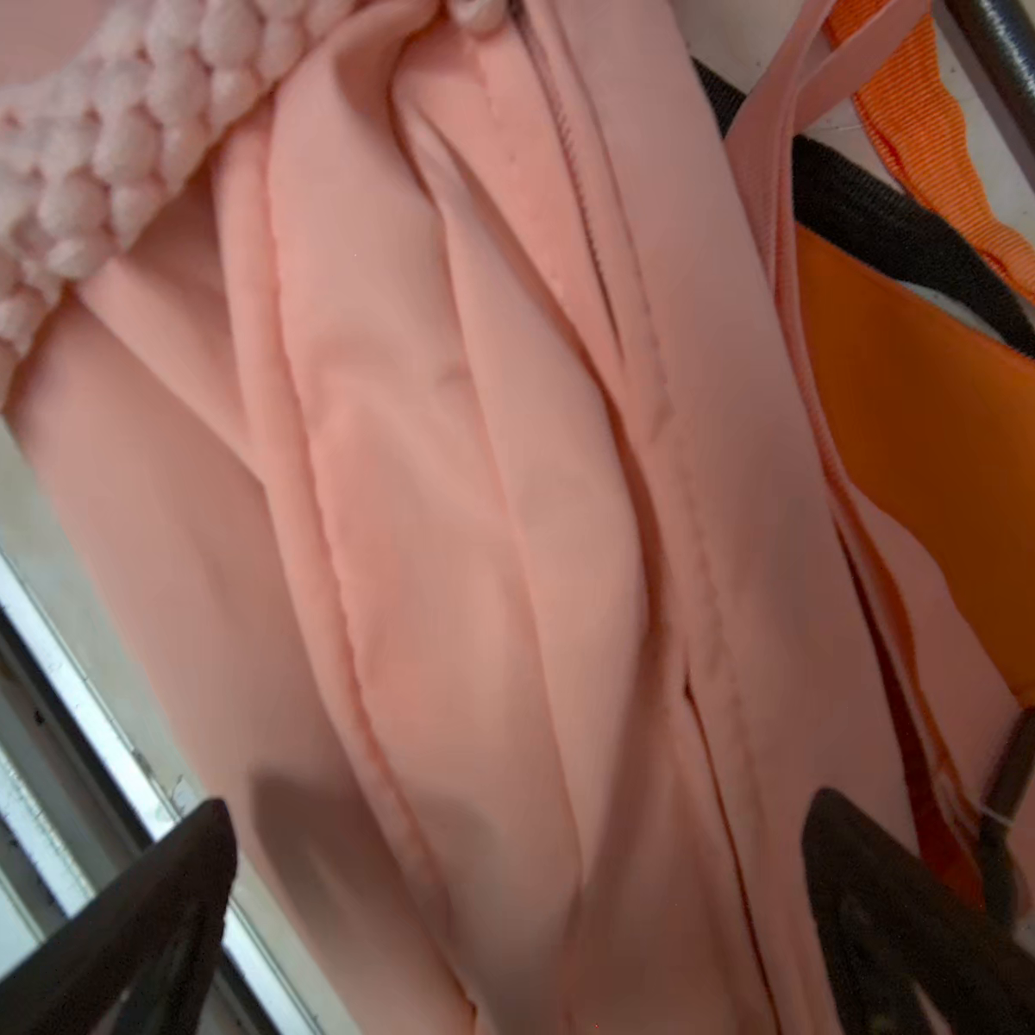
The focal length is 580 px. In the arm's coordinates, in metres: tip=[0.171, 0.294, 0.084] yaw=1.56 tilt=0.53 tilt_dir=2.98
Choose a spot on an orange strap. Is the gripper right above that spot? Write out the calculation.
Orange strap: at (907, 105)
Going straight down, the gripper lands at: (511, 840)
Error right in the picture ≈ 0.126 m
Error up in the picture ≈ 0.172 m
Picture right, in the arm's axes = (cos(yaw), sin(yaw)) = (cos(1.56), sin(1.56)) = (0.011, 1.000)
Picture up, in the arm's axes = (-sin(yaw), cos(yaw)) = (-1.000, 0.011)
Move = error right · picture right + error up · picture up = 0.126 · (0.011, 1.000) + 0.172 · (-1.000, 0.011) = (-0.171, 0.128) m
Goal = tip + move = (0.171, 0.294) + (-0.171, 0.128) = (0.000, 0.422) m
Length of the move = √((-0.171)² + 0.128²) = 0.214 m
Lined up (within 0.02 m)? 0.214 ≥ 0.02, so no
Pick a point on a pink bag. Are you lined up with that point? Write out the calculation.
Pink bag: at (407, 400)
Going straight down, the gripper lands at: (511, 840)
Error right in the picture ≈ -0.017 m
Error up in the picture ≈ 0.065 m
Picture right, in the arm's axes = (cos(yaw), sin(yaw)) = (cos(1.56), sin(1.56)) = (0.011, 1.000)
Picture up, in the arm's axes = (-sin(yaw), cos(yaw)) = (-1.000, 0.011)
Move = error right · picture right + error up · picture up = -0.017 · (0.011, 1.000) + 0.065 · (-1.000, 0.011) = (-0.065, -0.016) m
Goal = tip + move = (0.171, 0.294) + (-0.065, -0.016) = (0.106, 0.278) m
Length of the move = √((-0.065)² + (-0.016)²) = 0.067 m
Lined up (within 0.02 m)? 0.067 ≥ 0.02, so no
